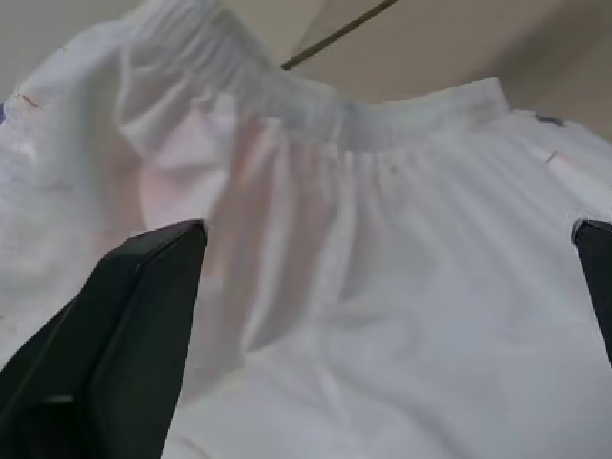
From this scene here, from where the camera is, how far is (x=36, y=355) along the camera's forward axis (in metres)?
0.065

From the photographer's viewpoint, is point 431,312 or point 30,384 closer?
point 30,384

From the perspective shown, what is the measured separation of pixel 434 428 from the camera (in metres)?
0.245

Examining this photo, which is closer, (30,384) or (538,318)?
(30,384)

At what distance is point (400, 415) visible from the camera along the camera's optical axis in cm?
25.3

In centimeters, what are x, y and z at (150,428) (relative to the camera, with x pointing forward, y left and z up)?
(7.5, 2.0, -2.6)

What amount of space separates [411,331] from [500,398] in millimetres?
53

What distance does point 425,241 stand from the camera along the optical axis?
31.2cm

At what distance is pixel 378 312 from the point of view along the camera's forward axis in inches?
11.47

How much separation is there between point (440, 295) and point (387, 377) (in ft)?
0.169

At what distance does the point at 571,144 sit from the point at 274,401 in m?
0.221

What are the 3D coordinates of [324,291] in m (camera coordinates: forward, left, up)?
(0.305, -0.009, -0.033)

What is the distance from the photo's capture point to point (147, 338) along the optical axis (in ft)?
0.244

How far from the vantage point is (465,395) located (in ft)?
0.823

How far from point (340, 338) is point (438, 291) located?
2.22 inches

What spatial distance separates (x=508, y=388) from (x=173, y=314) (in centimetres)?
20.4

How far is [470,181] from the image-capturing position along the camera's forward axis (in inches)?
13.12

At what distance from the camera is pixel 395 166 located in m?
0.352

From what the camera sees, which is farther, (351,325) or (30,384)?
(351,325)

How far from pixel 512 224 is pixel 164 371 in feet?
0.849

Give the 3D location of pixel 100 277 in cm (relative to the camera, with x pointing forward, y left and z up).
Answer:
(7.5, 2.7, -0.6)
